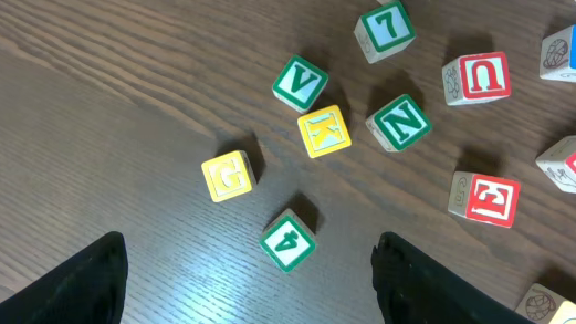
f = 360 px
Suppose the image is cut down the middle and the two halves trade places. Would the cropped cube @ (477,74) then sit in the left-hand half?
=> yes
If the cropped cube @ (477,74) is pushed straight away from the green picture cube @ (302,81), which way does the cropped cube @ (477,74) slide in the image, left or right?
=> right
